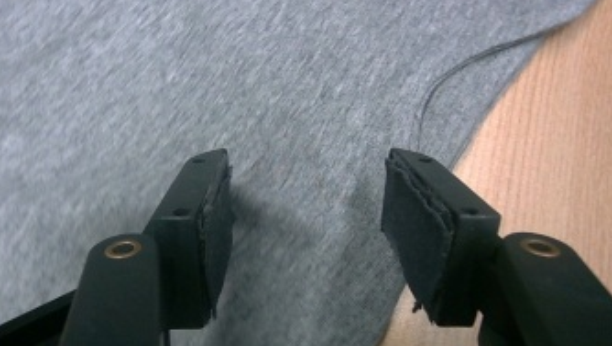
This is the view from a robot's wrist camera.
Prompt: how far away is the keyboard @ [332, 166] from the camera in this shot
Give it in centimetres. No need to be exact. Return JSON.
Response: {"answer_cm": null}

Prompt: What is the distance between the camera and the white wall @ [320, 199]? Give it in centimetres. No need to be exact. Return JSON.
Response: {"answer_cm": null}

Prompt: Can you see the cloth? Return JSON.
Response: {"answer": true}

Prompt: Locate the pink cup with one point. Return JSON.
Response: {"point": null}

